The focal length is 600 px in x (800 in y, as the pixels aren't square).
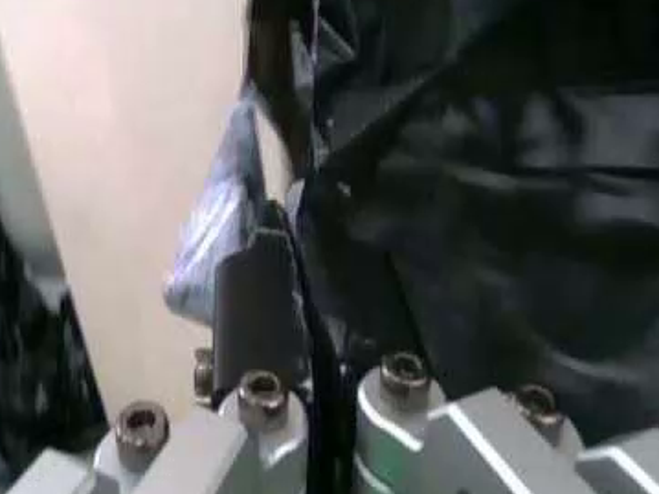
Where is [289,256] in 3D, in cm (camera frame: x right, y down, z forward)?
(-0.9, 0.1, 12.2)

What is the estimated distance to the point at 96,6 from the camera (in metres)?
0.56

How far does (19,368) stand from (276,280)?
947 millimetres

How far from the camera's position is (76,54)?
599mm

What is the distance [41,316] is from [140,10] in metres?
0.69

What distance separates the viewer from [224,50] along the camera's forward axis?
20.16 inches

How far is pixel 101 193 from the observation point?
653 millimetres

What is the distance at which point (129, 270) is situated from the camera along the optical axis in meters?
0.67

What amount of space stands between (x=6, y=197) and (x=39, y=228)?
3.31 inches

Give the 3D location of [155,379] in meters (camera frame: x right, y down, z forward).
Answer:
(-0.217, 0.123, 0.717)

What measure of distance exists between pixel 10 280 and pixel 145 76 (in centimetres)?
71.8

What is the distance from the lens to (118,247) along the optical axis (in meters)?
0.67

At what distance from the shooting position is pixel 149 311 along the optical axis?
0.68 metres

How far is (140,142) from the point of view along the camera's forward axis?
23.49 inches

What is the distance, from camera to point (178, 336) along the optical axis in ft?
2.19

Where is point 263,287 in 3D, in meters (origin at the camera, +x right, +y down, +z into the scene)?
(-0.013, 0.006, 0.113)
